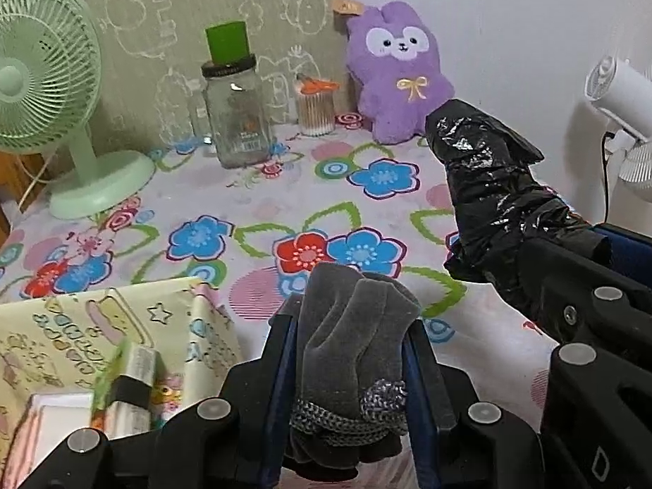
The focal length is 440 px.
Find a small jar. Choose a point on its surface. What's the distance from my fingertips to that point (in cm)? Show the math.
Where the fingertips would meet: at (343, 329), depth ≈ 13.1 cm
Small jar: at (235, 110), depth ≈ 52.3 cm
Forward = object depth - fingertip depth = 52.3 - 13.1 = 39.2 cm
Right of the fingertips ≈ -13.6 cm
Down from the fingertips ≈ -16.8 cm
Total distance = sqrt(forward^2 + right^2 + down^2) = sqrt(39.2^2 + (-13.6)^2 + (-16.8)^2) = 44.8 cm
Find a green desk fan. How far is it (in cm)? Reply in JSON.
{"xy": [24, 50], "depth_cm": 34.5}
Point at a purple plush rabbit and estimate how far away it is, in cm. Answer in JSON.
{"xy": [392, 50], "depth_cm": 56.3}
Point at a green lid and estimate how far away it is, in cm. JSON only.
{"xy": [228, 41], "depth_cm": 48.9}
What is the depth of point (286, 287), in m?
0.363
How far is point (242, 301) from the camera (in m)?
0.352
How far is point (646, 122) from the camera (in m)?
0.601
